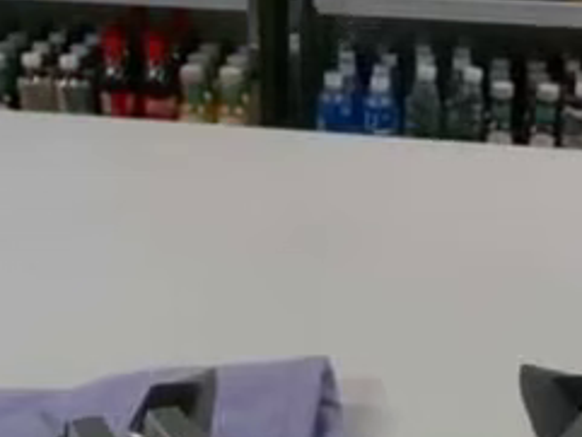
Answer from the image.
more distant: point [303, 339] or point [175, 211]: Point [175, 211].
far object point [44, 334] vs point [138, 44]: Point [138, 44].
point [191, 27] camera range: 5 feet.
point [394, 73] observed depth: 5 feet.
